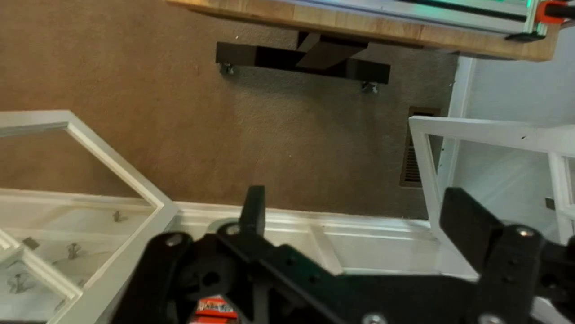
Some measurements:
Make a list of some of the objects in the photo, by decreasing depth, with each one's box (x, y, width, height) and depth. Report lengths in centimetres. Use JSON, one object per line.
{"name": "brown floor vent", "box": [399, 107, 42, 80], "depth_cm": 142.9}
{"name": "white glass cabinet door", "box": [409, 116, 166, 129], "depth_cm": 81.6}
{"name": "white glass cabinet door", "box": [0, 111, 178, 213], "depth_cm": 59.2}
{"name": "wooden top desk", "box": [167, 0, 392, 61], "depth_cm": 49.7}

